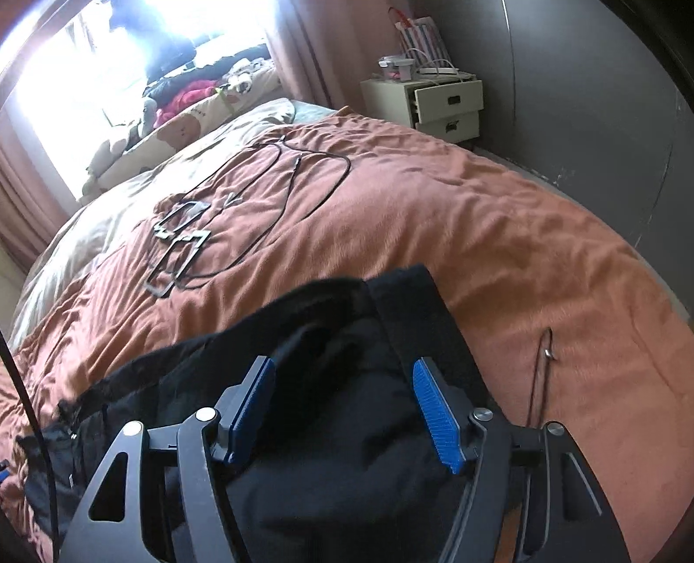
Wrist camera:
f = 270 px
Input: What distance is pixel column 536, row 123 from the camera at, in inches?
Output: Depth: 33.6 inches.
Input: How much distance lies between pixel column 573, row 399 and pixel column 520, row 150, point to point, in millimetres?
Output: Straight line: 1321 millimetres.
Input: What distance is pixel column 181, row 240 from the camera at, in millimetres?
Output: I'd say 396 millimetres.
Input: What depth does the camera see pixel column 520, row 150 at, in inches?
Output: Close to 40.7 inches.
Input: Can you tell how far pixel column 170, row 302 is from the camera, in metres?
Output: About 0.295 metres.
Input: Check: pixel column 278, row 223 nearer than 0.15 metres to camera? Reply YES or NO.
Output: NO
